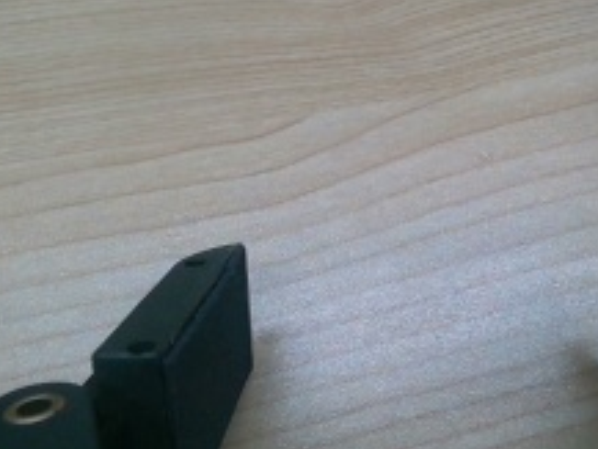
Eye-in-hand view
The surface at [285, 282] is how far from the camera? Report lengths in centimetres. It's roughly 11.9 centimetres from the lens.
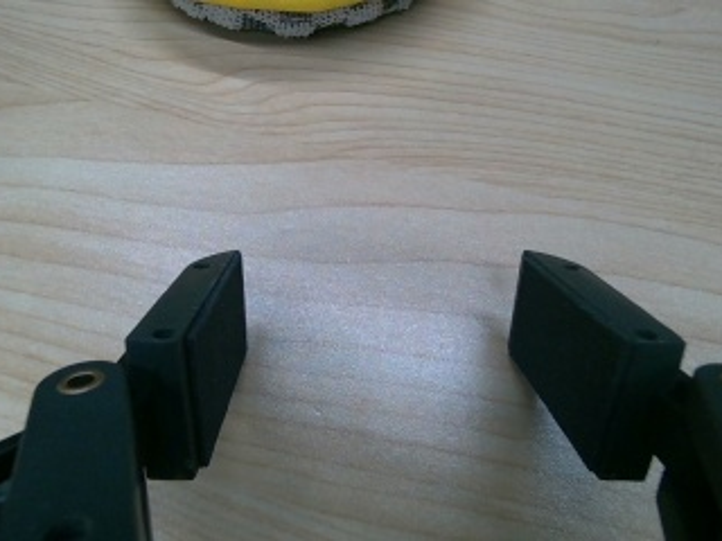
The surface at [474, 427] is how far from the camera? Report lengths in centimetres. It's roughly 10.0 centimetres from the lens.
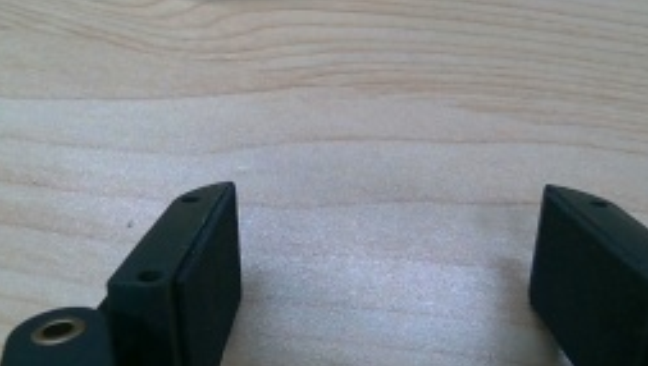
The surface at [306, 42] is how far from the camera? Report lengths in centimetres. It's roughly 14.1 centimetres from the lens.
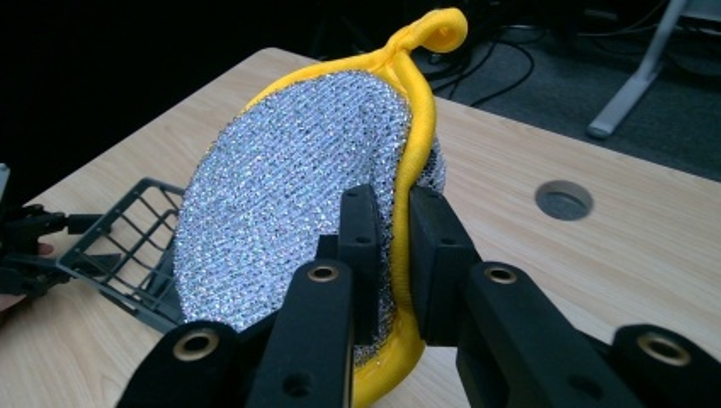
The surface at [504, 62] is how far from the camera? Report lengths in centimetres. It's roughly 159.8 centimetres from the lens.
